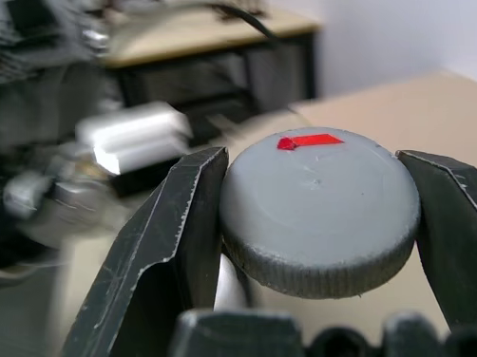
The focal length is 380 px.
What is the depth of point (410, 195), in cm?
8.6
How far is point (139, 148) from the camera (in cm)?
18.9
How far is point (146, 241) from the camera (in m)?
0.062
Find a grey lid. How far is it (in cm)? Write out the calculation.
Position in the image: (320, 218)
Edge pixels: (220, 212), (419, 212)
Size in the image = 419 - 220 = 199 px
True size ~ 4.3 cm
Distance from the camera = focal length * true size / size in the image = 380 * 4.3 / 199 = 8.2 cm
